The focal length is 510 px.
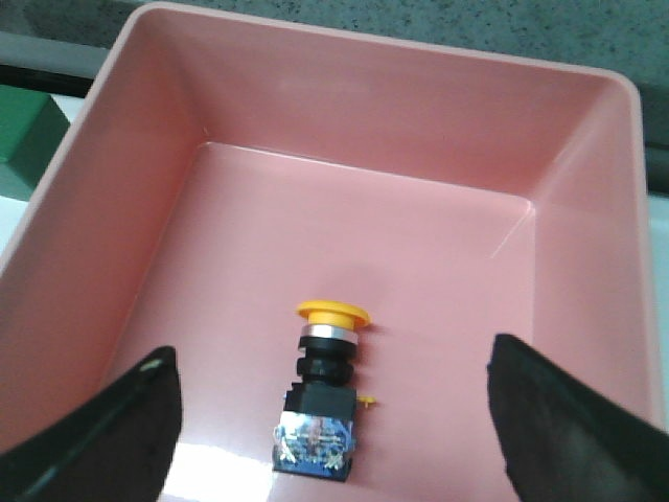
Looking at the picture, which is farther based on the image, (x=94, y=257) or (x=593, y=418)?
(x=94, y=257)

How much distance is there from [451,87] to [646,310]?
0.131m

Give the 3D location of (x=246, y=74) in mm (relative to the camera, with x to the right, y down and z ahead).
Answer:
(-45, -86, 272)

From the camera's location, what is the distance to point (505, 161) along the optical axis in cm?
29.2

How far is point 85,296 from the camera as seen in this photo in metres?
0.240

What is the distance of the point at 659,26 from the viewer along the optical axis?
25.9 centimetres

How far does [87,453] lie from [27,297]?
0.154 m

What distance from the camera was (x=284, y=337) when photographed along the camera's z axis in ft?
0.915

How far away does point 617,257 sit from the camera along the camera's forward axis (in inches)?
8.39

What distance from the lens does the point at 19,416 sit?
210mm

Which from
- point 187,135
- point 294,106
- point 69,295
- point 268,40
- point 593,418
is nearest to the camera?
point 593,418

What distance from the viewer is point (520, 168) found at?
29.5cm

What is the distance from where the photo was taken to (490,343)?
278mm

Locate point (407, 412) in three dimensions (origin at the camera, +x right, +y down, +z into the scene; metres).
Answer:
(0.039, 0.088, 0.263)

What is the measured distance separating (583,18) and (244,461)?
277 mm

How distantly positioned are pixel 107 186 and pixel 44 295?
5.7cm

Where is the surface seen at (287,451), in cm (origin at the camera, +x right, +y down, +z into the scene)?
(-1.9, 9.5, 23.1)

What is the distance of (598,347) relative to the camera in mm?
214

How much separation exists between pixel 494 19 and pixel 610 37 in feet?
0.186

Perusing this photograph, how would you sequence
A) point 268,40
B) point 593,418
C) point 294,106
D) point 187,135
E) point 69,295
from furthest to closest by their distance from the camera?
point 187,135, point 294,106, point 268,40, point 69,295, point 593,418

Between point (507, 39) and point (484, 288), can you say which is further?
point (484, 288)

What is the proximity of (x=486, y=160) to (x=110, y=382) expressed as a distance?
0.236m

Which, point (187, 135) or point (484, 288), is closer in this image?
point (484, 288)
